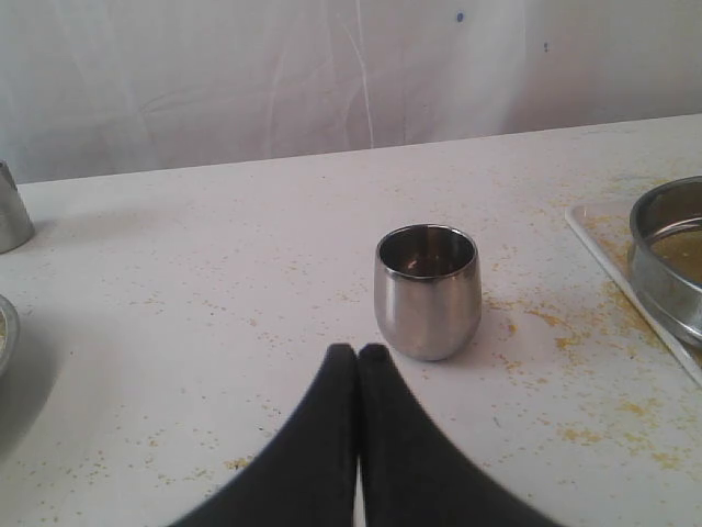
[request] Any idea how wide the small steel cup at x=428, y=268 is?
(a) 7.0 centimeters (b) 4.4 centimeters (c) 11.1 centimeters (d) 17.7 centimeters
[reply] a
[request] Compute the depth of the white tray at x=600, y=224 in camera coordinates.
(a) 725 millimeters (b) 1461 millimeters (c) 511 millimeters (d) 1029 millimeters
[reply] c
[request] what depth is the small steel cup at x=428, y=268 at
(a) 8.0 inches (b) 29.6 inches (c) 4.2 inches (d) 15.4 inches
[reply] d
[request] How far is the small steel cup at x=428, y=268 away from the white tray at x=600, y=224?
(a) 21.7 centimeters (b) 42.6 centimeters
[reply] a
